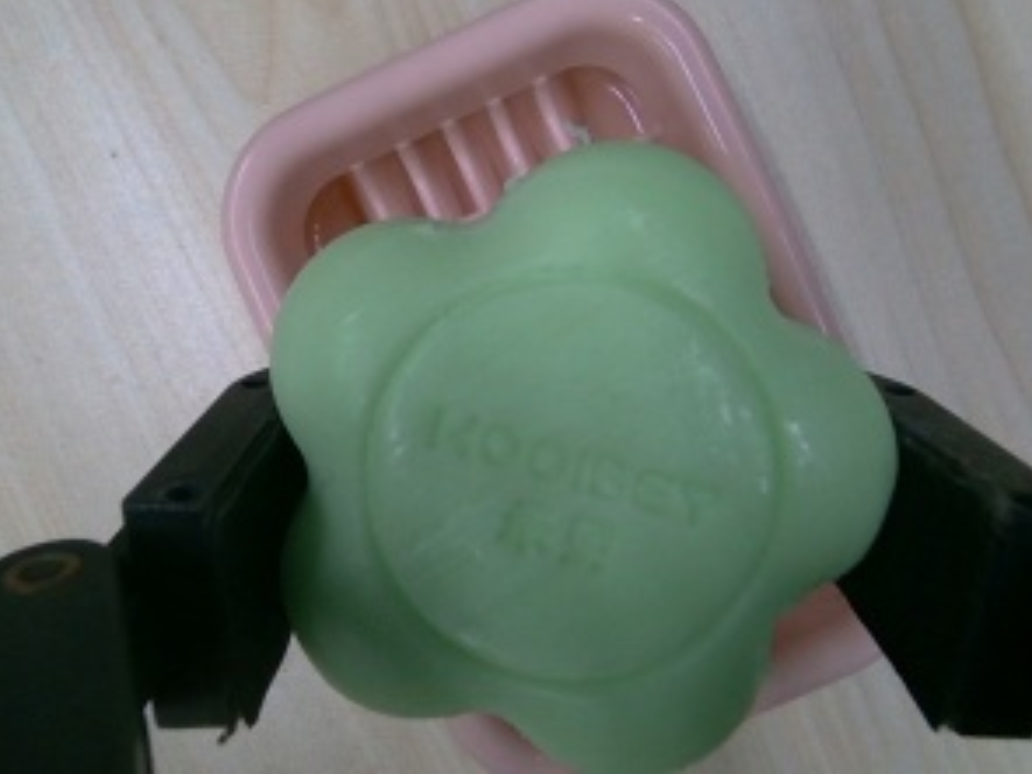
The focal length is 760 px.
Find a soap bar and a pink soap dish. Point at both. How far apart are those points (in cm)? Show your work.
Soap bar: at (596, 443), depth ~ 6.8 cm
Pink soap dish: at (585, 64), depth ~ 12.5 cm
Difference in the image plane ~ 5.6 cm
Depth difference = 12.5 - 6.8 = 5.7 cm
Distance = sqrt(difference in the image plane**2 + depth difference**2) = sqrt(5.6**2 + 5.7**2) = 8.0 cm
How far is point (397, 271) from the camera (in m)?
0.072
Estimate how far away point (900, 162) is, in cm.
15.0
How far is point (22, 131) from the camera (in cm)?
15.7
